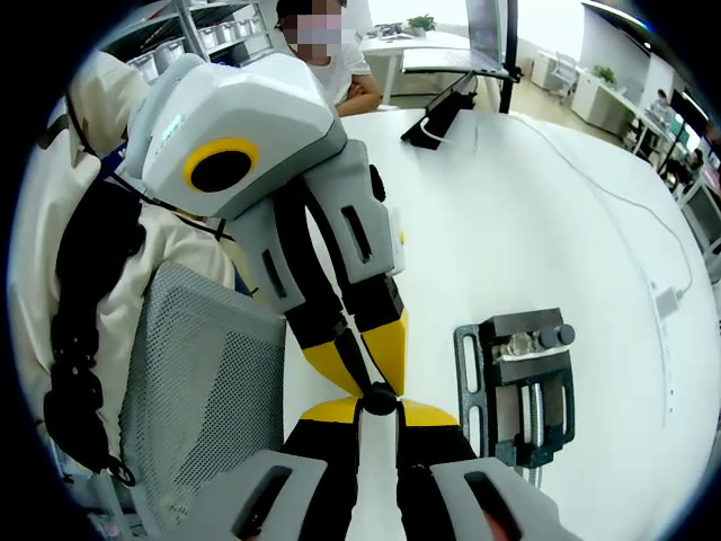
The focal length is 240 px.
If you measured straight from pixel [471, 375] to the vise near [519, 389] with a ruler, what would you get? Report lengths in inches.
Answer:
2.1 inches
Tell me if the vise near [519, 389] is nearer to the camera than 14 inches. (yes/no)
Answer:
yes
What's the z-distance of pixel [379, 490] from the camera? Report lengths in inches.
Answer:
6.8 inches
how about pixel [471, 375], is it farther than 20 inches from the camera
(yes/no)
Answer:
no
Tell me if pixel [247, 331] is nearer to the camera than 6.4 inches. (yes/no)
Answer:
no
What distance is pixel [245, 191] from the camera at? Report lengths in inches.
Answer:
3.4 inches
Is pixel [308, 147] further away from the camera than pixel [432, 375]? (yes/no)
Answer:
no
